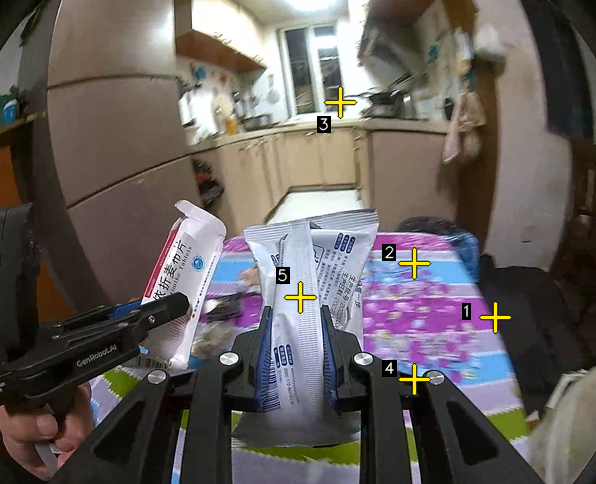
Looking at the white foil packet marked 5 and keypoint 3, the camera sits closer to the white foil packet marked 5.
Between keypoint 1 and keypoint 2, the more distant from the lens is keypoint 1.
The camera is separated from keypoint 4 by 6.5 centimetres.
